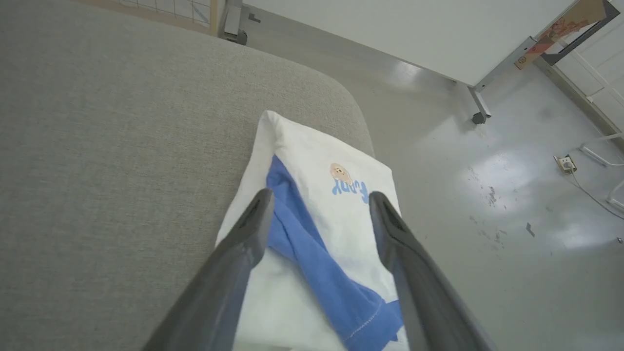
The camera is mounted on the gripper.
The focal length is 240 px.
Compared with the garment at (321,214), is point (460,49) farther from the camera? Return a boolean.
True
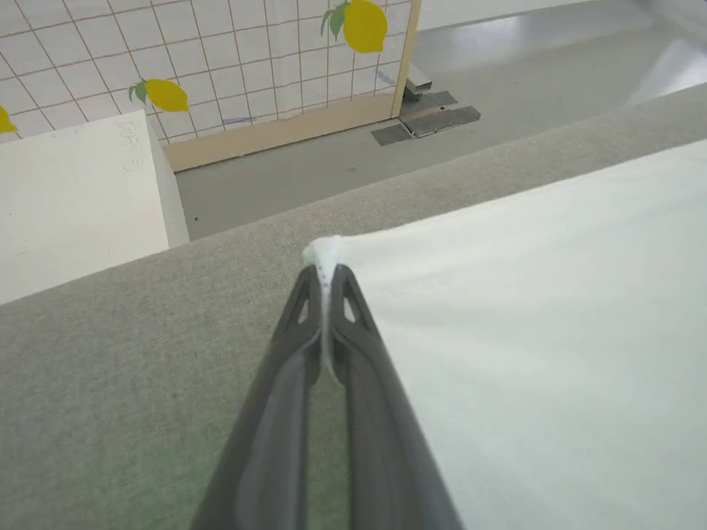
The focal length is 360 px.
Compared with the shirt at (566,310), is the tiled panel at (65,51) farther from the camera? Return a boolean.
True
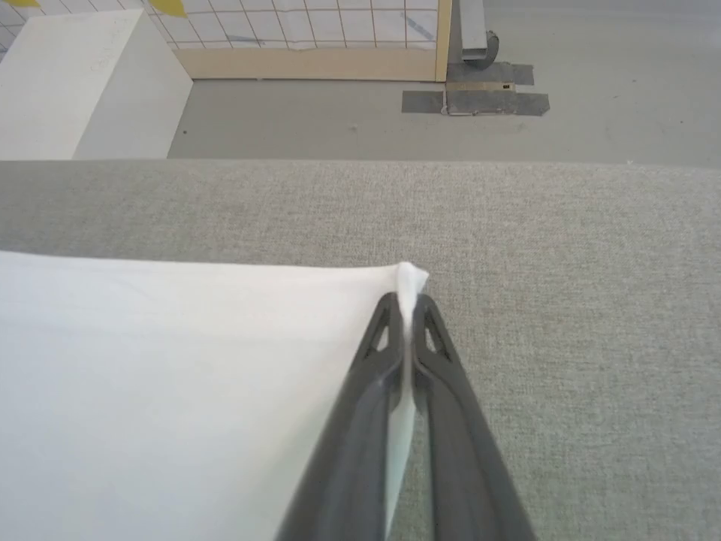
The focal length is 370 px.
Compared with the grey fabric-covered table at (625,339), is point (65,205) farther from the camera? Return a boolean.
True
